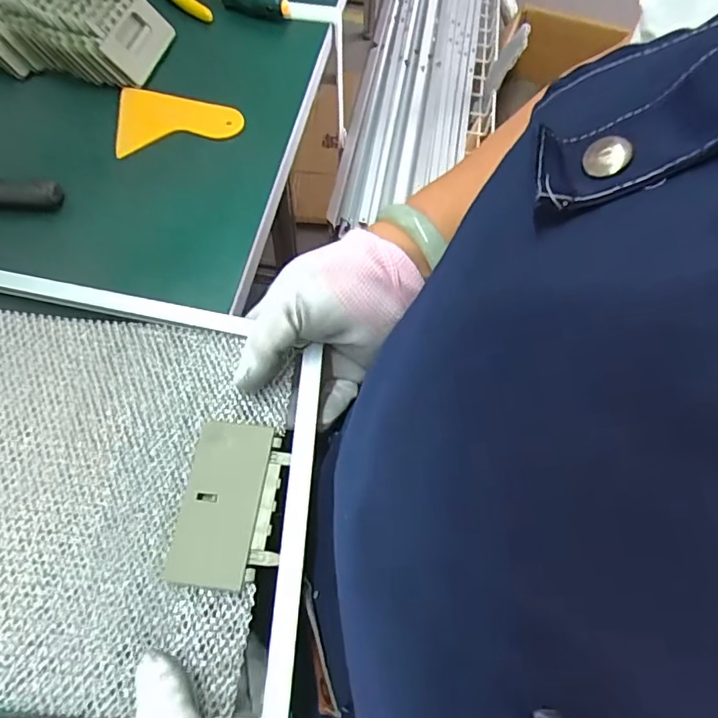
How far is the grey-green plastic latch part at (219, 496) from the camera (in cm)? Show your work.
Opposite edges: (239, 423), (218, 590)
Physical span ≈ 8.9 cm
Span in the image = √((239 − 218)² + (590 − 423)²) = 168 px
Focal length ≈ 530 px
Distance from the camera = focal length × physical span / span in the image = 530 × 8.9 / 168 = 28.1 cm
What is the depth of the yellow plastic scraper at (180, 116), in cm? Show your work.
Opposite edges: (117, 116), (243, 129)
Physical span ≈ 10.7 cm
Span in the image = √((243 − 117)² + (129 − 116)²) = 127 px
Distance from the camera = focal length × physical span / span in the image = 530 × 10.7 / 127 = 44.7 cm
